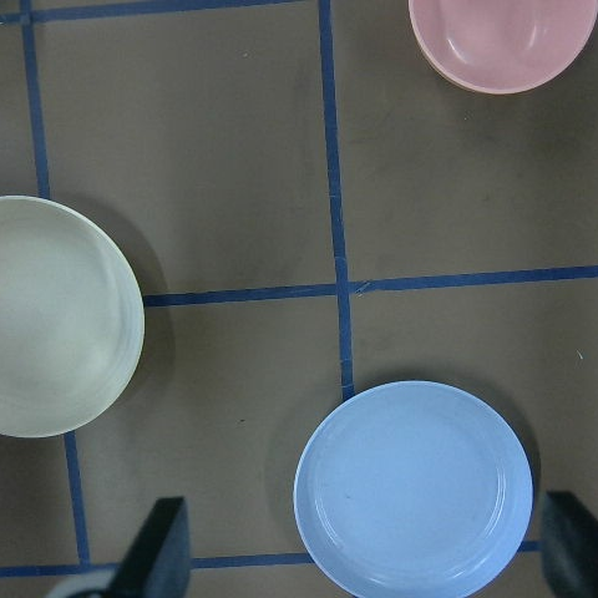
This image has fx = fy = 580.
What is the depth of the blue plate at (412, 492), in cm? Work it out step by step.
True span ~ 20.3 cm
Edges: (294, 489), (532, 489)
Span in the image = 532 - 294 = 238 px
Distance = focal length * true span / span in the image = 580 * 20.3 / 238 = 49.5 cm
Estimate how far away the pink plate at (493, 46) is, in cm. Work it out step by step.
True span ~ 11.8 cm
Edges: (420, 46), (583, 46)
Span in the image = 583 - 420 = 163 px
Distance = focal length * true span / span in the image = 580 * 11.8 / 163 = 42.0 cm
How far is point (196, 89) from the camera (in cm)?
47.8
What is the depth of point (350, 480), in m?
0.510
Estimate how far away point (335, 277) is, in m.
0.493
